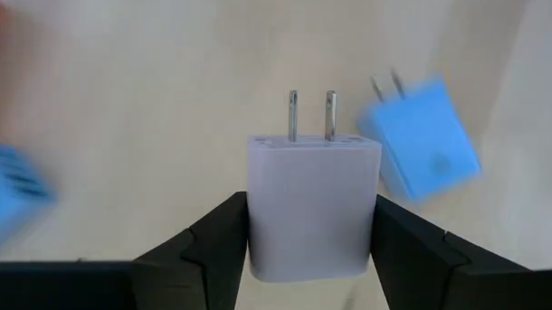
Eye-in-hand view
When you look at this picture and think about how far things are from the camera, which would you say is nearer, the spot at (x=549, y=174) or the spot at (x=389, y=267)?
the spot at (x=389, y=267)
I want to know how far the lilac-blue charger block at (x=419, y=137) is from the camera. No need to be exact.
roughly 15 centimeters
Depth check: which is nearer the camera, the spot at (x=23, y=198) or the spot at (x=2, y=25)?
the spot at (x=23, y=198)
